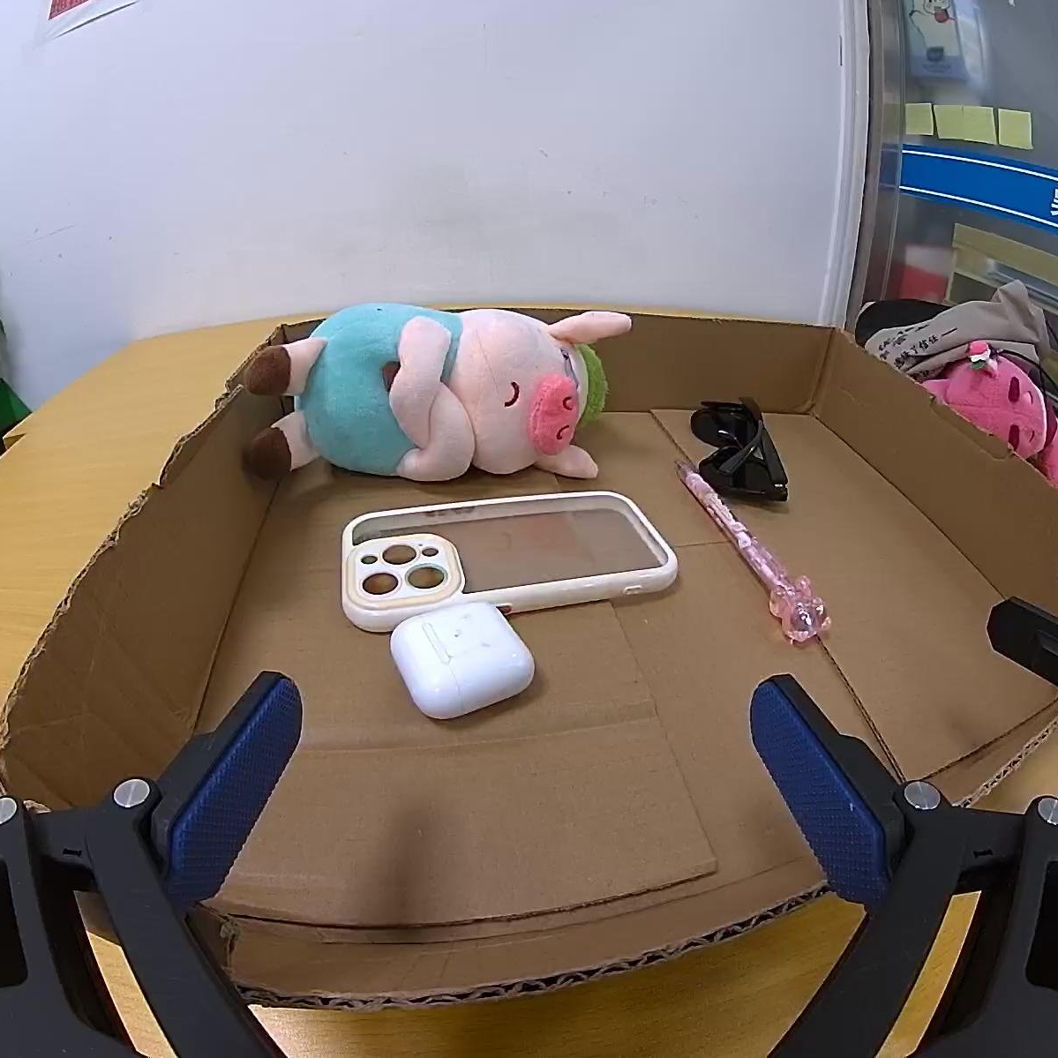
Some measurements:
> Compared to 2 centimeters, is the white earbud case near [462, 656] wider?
yes
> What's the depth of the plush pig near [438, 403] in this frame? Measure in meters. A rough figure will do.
0.27 meters
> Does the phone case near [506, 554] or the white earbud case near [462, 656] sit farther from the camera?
the phone case
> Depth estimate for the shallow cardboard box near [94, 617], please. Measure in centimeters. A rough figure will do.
12 centimeters
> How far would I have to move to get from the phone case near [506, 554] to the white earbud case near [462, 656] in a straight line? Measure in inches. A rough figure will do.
3 inches
